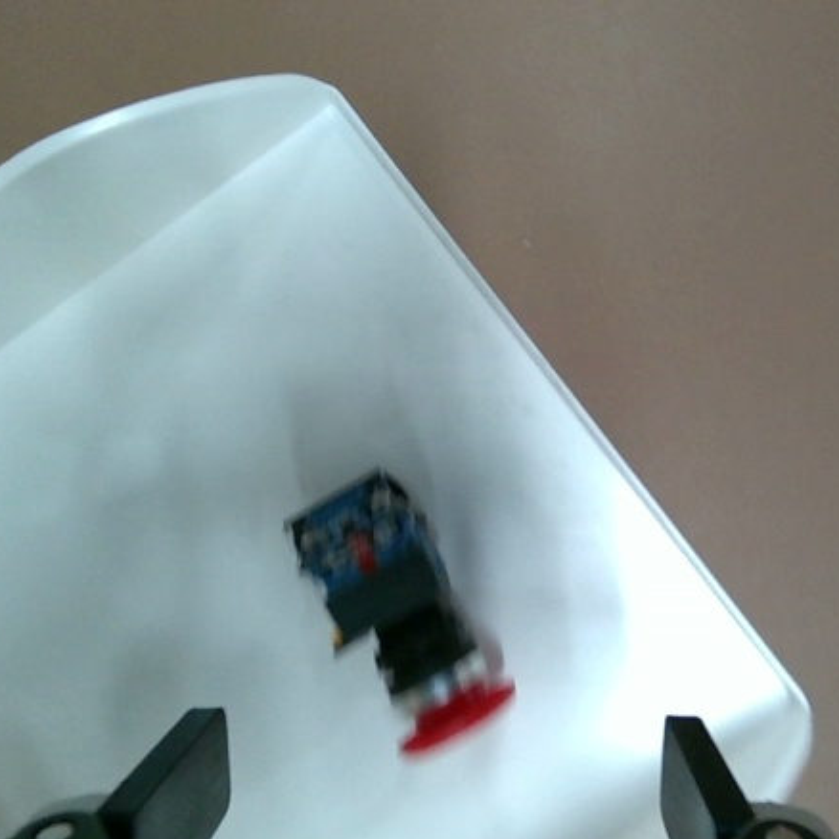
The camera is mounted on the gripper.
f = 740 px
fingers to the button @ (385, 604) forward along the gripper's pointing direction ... 53 mm
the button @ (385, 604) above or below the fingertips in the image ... Above
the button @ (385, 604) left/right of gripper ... Left
